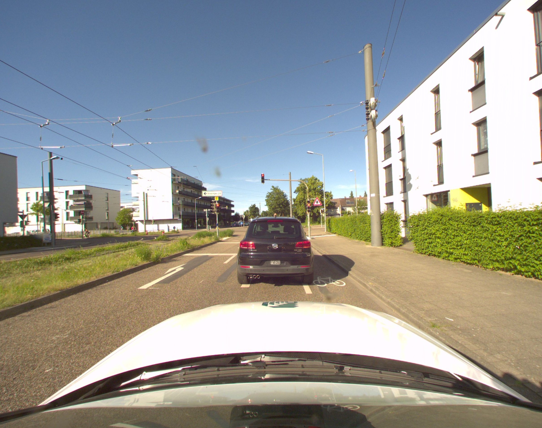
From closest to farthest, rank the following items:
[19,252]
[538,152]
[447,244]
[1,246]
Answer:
[447,244] → [538,152] → [19,252] → [1,246]

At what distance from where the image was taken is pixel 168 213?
5754 cm

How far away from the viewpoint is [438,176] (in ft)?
38.5

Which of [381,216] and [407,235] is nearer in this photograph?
[407,235]

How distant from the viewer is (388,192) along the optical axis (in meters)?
17.1

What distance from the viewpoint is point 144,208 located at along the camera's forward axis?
2270 inches

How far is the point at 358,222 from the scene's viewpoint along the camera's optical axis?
13768 mm

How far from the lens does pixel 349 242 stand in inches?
511

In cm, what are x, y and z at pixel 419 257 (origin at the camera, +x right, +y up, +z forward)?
(498, -146, 715)

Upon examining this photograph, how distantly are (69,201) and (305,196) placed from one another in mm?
63309

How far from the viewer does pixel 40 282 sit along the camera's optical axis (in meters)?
5.71

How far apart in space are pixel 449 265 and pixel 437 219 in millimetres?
1686

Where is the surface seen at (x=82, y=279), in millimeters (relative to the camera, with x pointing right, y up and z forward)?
(-4693, -1629, 5563)

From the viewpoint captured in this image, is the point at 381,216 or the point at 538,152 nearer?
the point at 538,152

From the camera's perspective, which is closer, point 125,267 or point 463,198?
point 125,267

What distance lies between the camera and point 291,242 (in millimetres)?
4764

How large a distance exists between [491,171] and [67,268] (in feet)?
55.1

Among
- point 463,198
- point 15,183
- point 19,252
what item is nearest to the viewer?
point 463,198

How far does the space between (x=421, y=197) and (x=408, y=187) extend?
1.41m

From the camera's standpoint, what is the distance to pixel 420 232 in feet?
25.4

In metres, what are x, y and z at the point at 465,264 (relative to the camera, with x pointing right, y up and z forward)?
(5.41, -1.38, 5.89)

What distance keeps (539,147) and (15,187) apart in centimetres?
3806

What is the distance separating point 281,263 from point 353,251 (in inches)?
227
